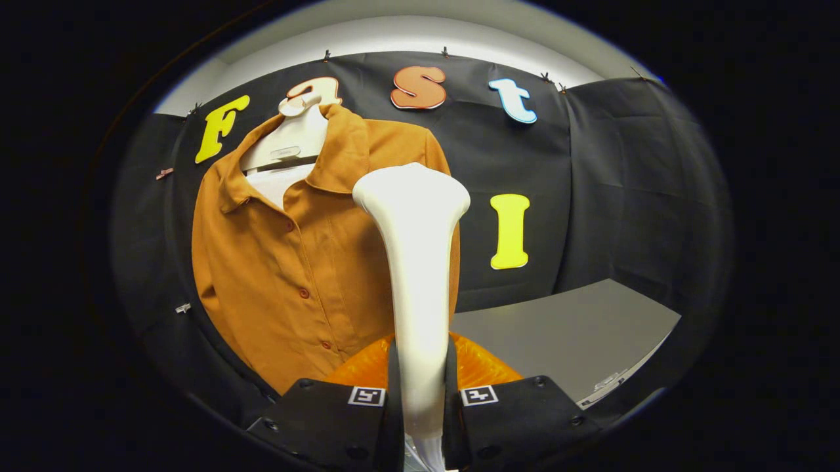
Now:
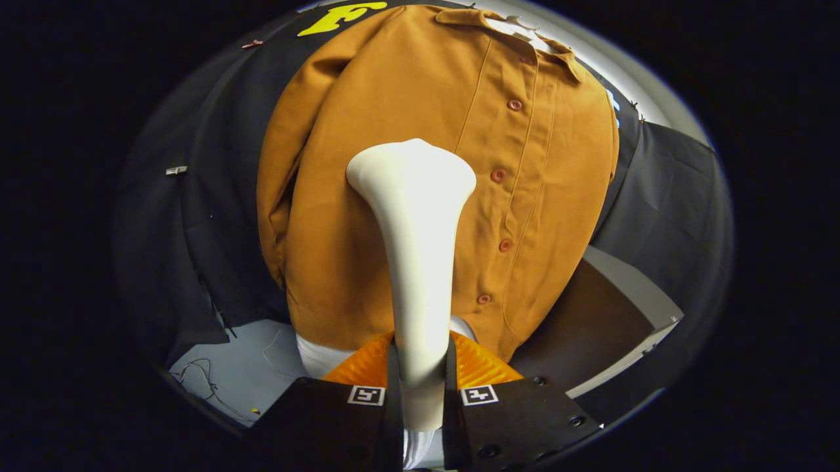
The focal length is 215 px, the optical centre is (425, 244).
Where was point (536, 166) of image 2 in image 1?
[346, 330]
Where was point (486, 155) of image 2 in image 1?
[311, 336]
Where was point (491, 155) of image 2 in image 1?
[313, 335]
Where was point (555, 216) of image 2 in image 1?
hidden
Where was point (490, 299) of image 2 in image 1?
hidden
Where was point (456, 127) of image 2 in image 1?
[286, 324]
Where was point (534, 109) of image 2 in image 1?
[317, 286]
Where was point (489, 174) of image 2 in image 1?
[321, 346]
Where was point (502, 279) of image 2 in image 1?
hidden
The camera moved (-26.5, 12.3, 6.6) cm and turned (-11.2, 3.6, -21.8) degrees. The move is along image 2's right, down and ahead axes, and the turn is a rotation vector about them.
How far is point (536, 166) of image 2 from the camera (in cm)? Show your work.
In image 1: (346, 330)
Lens distortion: too large to triangulate
Depth by eye ≈ 18.8 cm
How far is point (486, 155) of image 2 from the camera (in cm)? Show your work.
In image 1: (311, 336)
Lens distortion: too large to triangulate
Depth by eye ≈ 18.1 cm
